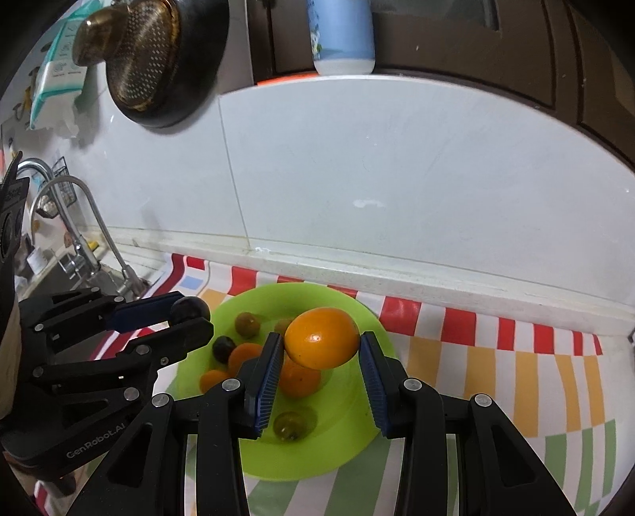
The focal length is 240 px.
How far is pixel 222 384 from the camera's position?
0.245 ft

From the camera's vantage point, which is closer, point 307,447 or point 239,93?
point 307,447

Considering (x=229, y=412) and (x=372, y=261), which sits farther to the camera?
(x=372, y=261)

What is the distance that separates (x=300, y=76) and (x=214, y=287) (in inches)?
11.63

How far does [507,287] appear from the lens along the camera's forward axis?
22.6cm

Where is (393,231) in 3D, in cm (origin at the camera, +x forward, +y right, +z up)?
(24.1, 7.4, 4.3)

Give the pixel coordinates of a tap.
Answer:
(79, 238)

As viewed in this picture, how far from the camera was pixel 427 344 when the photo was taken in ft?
0.792

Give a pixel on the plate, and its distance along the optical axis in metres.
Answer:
[349,437], 0.164 metres

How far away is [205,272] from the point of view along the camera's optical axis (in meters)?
0.344

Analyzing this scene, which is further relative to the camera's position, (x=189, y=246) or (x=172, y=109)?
(x=189, y=246)

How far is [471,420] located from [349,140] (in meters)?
0.217

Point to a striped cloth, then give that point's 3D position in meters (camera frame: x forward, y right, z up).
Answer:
(496, 369), at (0.202, 0.192, -0.106)

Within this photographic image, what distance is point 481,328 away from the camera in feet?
0.778

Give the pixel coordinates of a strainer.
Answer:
[159, 64]

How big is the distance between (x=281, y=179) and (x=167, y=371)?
0.834ft

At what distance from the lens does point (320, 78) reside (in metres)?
0.162

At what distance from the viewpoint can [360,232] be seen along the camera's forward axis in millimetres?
255

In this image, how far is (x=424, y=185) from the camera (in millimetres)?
200

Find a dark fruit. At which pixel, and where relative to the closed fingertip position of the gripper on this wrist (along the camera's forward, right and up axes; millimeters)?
(223, 348), offset (93, -99, -39)

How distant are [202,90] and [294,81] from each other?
0.101 meters

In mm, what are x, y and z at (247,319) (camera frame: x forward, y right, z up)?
(249, -79, -49)
